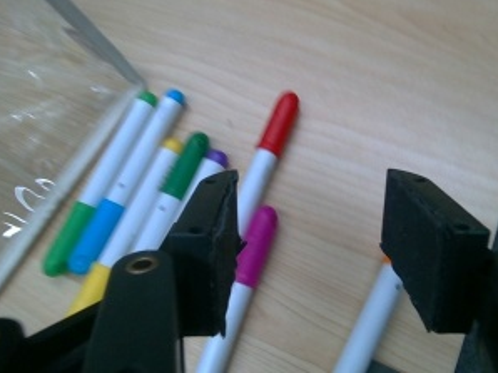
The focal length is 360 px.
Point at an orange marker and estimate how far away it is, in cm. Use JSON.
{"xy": [365, 323], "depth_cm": 19.4}
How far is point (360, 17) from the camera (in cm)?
28.1
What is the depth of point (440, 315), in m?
0.07
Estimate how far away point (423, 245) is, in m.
0.08
